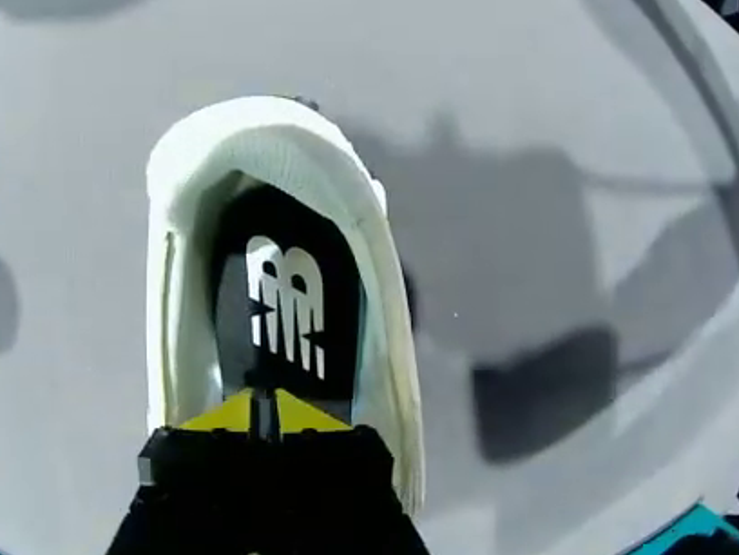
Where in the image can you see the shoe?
(189,274)

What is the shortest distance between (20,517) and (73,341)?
19.9 centimetres

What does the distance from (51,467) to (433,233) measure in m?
0.288

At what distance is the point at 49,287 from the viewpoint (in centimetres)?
16.2

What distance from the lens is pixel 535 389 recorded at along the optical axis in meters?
0.215

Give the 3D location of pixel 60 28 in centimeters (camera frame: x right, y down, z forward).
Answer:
(-18.7, -16.1, 14.5)

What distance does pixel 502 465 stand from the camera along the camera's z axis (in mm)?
218

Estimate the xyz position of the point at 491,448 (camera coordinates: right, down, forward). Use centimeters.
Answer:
(8.1, 10.5, 21.5)

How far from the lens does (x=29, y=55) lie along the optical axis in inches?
5.59

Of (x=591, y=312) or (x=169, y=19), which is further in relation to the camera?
(x=591, y=312)

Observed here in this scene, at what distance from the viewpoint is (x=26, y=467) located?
16.6cm

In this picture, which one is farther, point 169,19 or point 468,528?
point 468,528

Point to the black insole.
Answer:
(292, 294)

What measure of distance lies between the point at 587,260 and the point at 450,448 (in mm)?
139

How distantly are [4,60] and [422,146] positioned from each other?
0.934 feet

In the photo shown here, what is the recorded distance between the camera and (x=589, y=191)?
0.687ft

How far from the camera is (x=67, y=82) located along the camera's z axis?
15.1 centimetres

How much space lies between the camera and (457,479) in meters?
0.214
